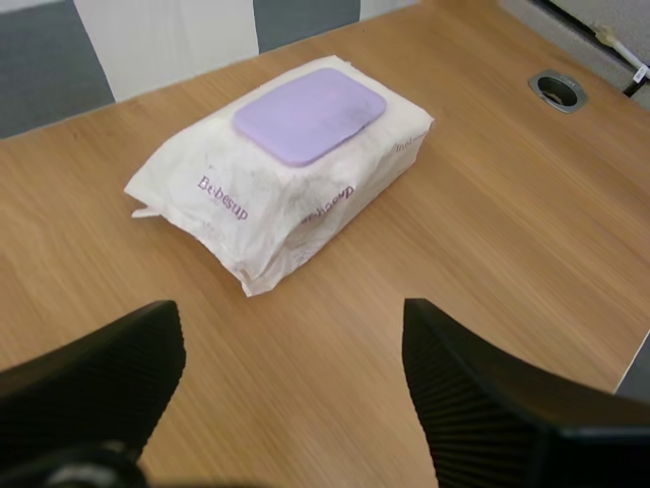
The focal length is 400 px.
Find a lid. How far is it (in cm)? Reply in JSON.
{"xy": [310, 114], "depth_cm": 27.7}
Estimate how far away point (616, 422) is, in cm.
4.8
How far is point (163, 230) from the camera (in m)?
0.294
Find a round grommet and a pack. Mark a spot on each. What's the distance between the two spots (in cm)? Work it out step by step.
Round grommet: at (556, 89), depth ≈ 50.7 cm
Pack: at (275, 203), depth ≈ 25.0 cm
Difference in the image plane ≈ 36.9 cm
Depth difference = 50.7 - 25.0 = 25.7 cm
Distance = √(difference in the image plane² + depth difference²) = √(36.9² + 25.7²) = 45.0 cm
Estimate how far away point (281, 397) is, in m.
0.252
